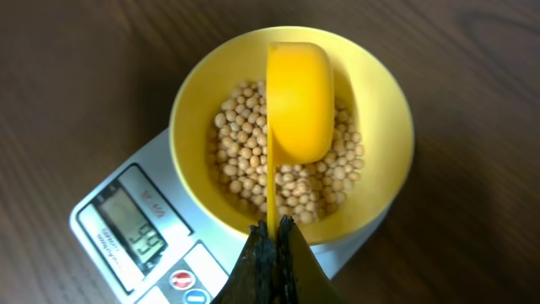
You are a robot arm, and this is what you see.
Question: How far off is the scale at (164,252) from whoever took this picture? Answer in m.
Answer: 0.174 metres.

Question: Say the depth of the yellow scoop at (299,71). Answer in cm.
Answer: 12.0 centimetres.

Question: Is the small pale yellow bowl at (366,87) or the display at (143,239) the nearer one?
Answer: The small pale yellow bowl.

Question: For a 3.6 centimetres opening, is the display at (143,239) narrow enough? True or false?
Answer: True.

